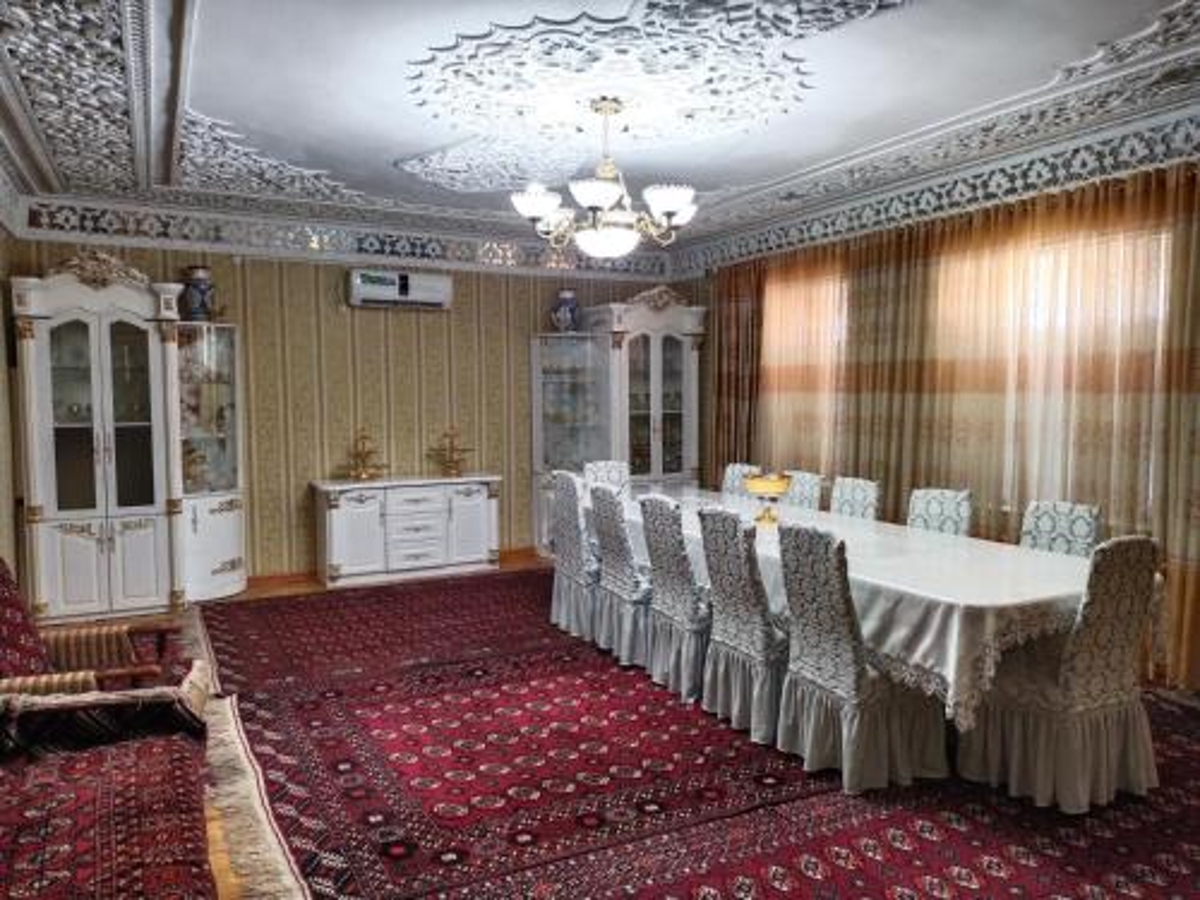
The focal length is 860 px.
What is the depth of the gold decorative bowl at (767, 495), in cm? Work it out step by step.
Edge pixels: (767, 473), (767, 525)
Actual size ~ 25.2 cm
Size in the image = 525 - 473 = 52 px
Depth = focal length * actual size / size in the image = 860 * 25.2 / 52 = 416.8 cm
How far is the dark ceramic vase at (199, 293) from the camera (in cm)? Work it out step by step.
Edge pixels: (197, 264), (197, 322)
Actual size ~ 38.1 cm
Size in the image = 322 - 264 = 58 px
Depth = focal length * actual size / size in the image = 860 * 38.1 / 58 = 564.9 cm
